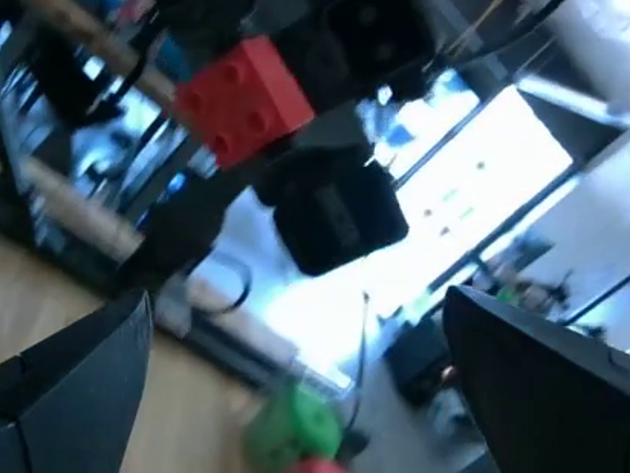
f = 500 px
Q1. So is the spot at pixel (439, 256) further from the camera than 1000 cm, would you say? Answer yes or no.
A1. no

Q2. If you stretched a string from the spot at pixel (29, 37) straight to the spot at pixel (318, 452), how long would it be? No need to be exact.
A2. 137 cm

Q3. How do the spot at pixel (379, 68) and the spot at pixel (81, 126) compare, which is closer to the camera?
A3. the spot at pixel (379, 68)

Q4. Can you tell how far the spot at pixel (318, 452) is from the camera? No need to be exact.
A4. 55 cm

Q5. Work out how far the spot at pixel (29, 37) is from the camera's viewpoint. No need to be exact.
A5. 132 cm

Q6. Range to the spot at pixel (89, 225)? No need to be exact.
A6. 63 cm

